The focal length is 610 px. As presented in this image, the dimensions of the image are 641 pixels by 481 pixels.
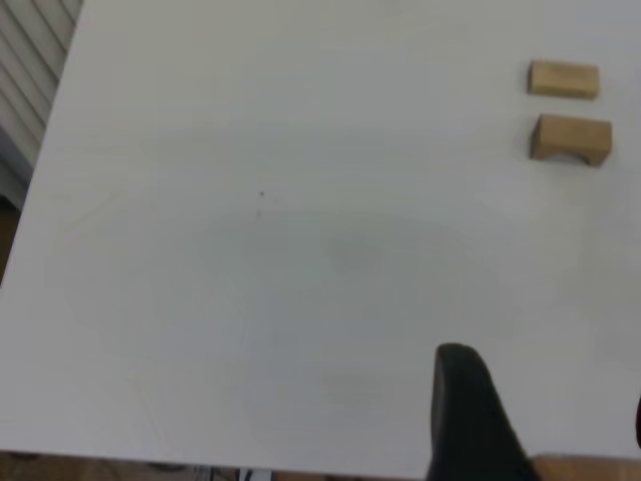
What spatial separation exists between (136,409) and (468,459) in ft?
1.467

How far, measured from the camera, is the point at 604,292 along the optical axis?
50.2 centimetres

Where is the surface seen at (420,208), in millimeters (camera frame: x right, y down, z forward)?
(82, -35, 543)

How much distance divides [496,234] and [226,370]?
0.832 feet

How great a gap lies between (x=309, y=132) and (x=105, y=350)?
266mm

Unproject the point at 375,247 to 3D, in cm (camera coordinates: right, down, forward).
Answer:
(4.1, -0.1, 53.1)

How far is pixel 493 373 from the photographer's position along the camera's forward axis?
1.576 ft

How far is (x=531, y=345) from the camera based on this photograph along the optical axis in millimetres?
488

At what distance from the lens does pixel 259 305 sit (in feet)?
1.691

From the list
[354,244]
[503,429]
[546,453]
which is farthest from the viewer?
[354,244]

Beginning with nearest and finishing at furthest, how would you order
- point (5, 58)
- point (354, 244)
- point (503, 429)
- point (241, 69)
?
point (503, 429) < point (354, 244) < point (241, 69) < point (5, 58)

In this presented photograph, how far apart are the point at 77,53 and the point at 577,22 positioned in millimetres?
508

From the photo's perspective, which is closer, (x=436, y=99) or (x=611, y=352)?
(x=611, y=352)

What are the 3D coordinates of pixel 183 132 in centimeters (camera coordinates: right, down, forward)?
(-13.8, -11.1, 59.2)

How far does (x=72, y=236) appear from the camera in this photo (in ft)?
1.814

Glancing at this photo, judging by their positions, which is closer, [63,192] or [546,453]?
[546,453]

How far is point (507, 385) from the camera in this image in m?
0.476

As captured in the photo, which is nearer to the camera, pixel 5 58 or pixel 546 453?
pixel 546 453

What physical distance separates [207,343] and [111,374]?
8.0cm

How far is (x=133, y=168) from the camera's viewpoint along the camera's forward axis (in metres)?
0.579

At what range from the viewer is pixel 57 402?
492 millimetres

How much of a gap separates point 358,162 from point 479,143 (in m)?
0.113

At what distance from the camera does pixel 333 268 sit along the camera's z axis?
0.525 metres
